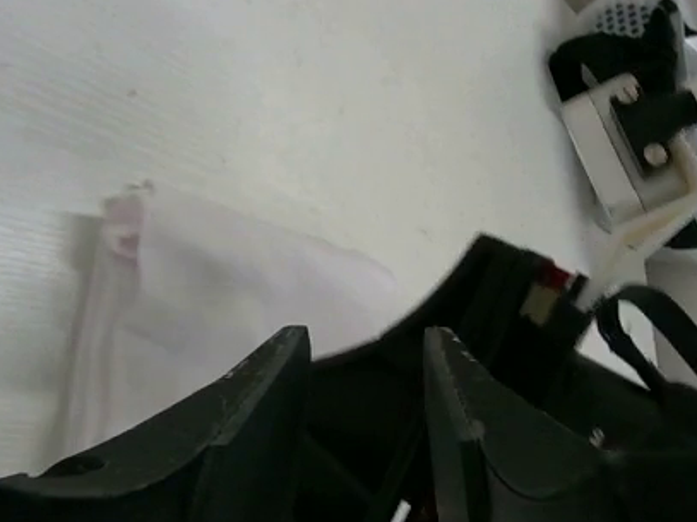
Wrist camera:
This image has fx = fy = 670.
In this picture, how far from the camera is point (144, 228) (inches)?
Estimated at 10.6 inches.
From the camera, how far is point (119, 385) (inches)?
Maybe 10.9 inches.
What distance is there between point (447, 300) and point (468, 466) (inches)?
I'd say 3.6 inches.
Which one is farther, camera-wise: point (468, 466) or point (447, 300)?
Probably point (447, 300).
